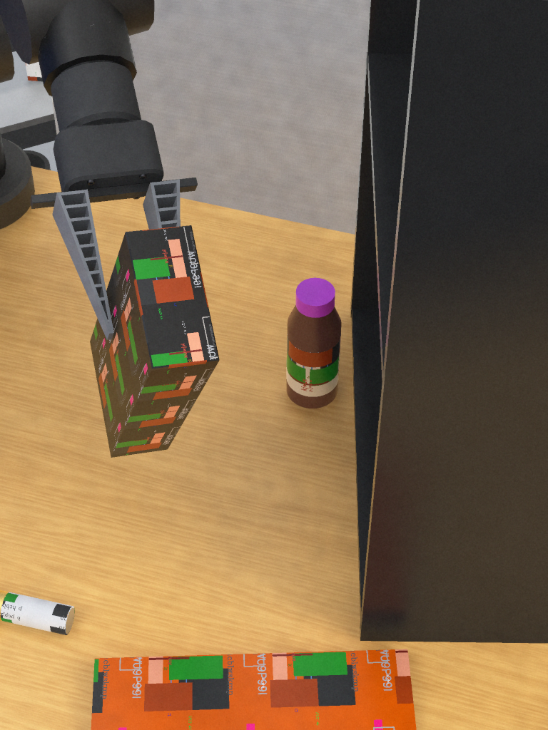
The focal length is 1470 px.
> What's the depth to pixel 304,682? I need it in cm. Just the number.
101.2
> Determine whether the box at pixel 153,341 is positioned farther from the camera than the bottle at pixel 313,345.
No
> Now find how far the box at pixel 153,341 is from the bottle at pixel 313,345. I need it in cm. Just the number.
32.6
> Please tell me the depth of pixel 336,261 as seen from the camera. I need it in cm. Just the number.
130.5
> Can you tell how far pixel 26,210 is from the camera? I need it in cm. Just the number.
133.8
